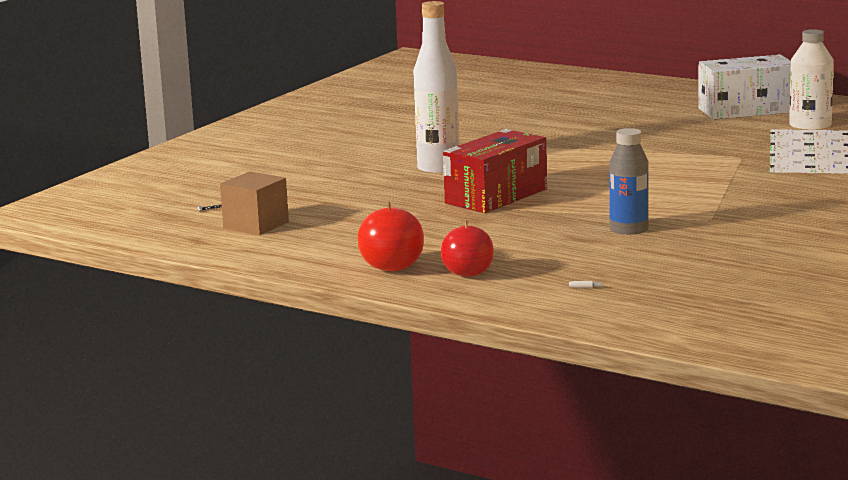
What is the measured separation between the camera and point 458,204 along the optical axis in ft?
8.14

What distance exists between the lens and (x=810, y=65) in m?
2.73

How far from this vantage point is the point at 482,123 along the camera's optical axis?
9.384ft

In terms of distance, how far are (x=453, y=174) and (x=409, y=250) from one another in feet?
0.87

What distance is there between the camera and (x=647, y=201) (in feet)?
7.72

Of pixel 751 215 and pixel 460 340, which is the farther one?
pixel 751 215

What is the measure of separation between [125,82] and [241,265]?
169.66 inches

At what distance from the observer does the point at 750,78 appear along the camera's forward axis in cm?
282.1

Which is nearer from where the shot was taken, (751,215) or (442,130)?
(751,215)

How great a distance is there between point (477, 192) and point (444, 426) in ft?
3.87

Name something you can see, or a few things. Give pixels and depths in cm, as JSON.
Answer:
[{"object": "box", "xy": [744, 86], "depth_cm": 282.4}, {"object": "block", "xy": [254, 203], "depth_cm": 239.5}]

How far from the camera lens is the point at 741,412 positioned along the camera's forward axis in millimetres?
3200

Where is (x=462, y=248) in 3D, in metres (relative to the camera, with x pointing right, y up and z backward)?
(0.045, -0.010, -2.203)

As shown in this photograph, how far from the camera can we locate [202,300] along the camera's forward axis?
14.692 ft

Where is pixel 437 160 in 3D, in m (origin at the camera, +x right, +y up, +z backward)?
(0.019, 0.110, -2.627)

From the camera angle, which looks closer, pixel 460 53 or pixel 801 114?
pixel 801 114

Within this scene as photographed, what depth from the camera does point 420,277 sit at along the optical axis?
7.344ft

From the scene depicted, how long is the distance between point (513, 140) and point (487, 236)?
0.31 metres
